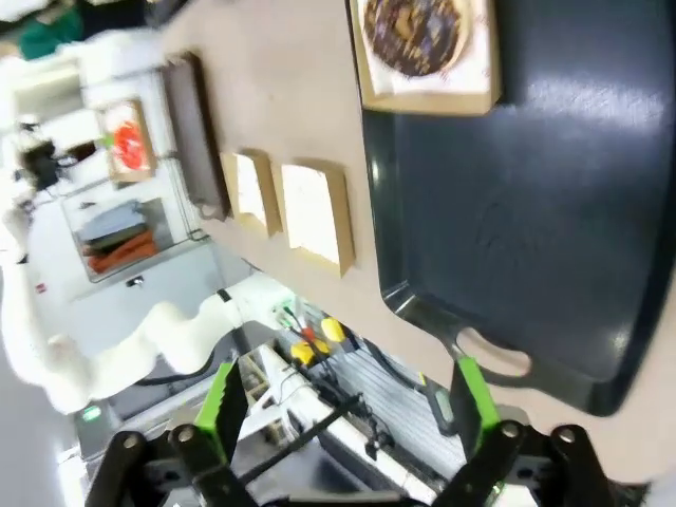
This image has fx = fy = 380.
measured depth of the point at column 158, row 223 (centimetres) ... 412.2
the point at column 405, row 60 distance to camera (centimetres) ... 26.7
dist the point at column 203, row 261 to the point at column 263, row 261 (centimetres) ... 400.8
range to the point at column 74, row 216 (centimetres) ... 349.4
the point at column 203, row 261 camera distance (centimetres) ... 447.0
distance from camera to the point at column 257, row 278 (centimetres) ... 107.1
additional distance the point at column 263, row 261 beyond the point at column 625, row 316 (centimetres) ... 53.7
